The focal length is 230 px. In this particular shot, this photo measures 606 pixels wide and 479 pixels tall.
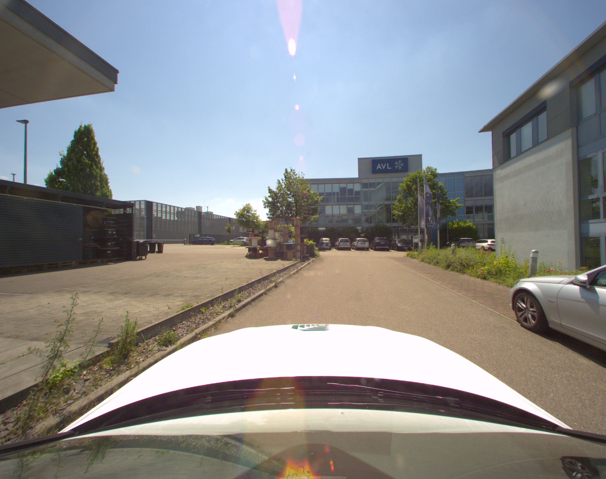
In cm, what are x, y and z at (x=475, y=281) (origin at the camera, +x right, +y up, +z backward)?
(600, -142, -777)

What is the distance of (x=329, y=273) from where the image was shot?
33.3 ft

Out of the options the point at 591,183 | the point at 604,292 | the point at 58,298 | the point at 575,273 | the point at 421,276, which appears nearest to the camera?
the point at 604,292

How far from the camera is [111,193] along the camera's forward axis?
59.4 ft

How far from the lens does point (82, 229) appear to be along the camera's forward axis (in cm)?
1166

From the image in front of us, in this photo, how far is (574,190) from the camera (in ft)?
31.4

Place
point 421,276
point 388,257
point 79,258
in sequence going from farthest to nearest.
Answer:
point 388,257
point 79,258
point 421,276

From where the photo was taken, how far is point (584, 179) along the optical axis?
9.54m

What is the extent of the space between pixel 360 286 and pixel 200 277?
18.3 ft

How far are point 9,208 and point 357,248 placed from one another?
26749mm

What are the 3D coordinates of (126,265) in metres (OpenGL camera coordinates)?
(-9.62, -1.39, -12.64)

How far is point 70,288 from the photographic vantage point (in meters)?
6.64

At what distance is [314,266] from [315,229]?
21818 mm

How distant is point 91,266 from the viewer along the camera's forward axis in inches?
484

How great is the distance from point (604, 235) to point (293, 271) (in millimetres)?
12290

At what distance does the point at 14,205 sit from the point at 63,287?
19.2 ft

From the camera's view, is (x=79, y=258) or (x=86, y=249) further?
(x=86, y=249)

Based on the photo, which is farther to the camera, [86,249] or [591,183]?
[86,249]

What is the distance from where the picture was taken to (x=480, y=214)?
3373 centimetres

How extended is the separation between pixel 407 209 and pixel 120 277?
28238 mm

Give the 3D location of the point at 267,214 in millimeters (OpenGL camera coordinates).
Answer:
(-4493, 3144, -28959)

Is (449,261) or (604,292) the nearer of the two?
(604,292)

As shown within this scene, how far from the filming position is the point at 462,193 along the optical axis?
34.5 m
